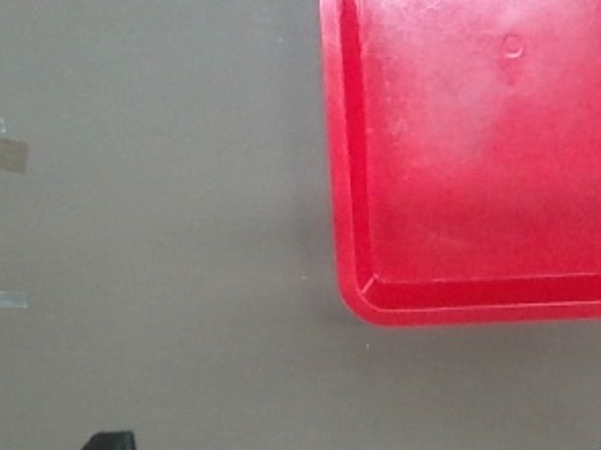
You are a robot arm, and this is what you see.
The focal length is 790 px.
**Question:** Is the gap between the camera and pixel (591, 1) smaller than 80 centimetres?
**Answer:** yep

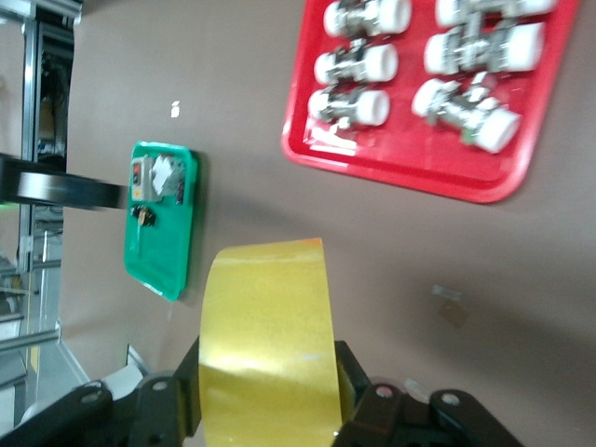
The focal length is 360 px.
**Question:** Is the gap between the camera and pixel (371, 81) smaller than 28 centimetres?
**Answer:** nope

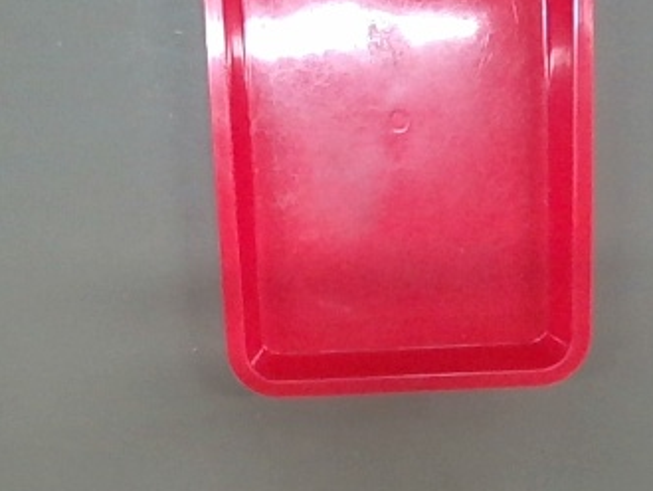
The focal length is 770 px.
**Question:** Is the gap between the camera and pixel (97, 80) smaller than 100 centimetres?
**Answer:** yep

